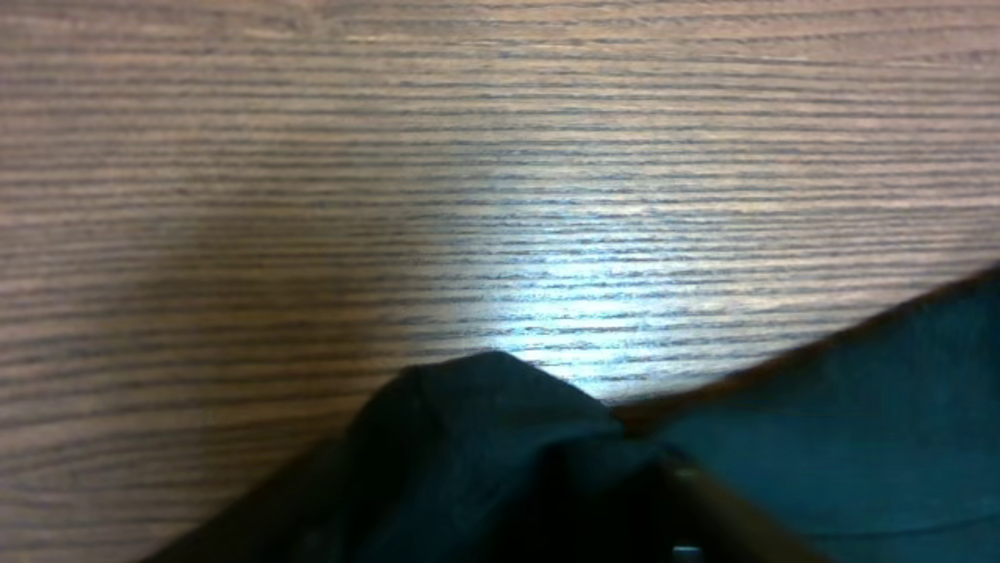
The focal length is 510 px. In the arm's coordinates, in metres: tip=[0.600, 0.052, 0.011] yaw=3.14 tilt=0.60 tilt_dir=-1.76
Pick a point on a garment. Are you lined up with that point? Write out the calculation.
Garment: at (488, 468)
Where the gripper would land if it went straight down: (496, 462)
Gap right in the image ≈ -0.001 m
Gap up in the image ≈ -0.001 m
Image right, in the arm's axes = (cos(yaw), sin(yaw)) = (cos(3.14), sin(3.14)) = (-1.000, 0.002)
Image up, in the arm's axes = (-sin(yaw), cos(yaw)) = (-0.002, -1.000)
Move = gap right × image right + gap up × image up = -0.001 × (-1.000, 0.002) + (-0.001) × (-0.002, -1.000) = (0.001, 0.001) m
New position = tip + move = (0.600, 0.052) + (0.001, 0.001) = (0.601, 0.053) m
Length of the move = √(0.001² + 0.001²) = 0.001 m
Lined up (within 0.02 m)? 0.001 < 0.02, so yes
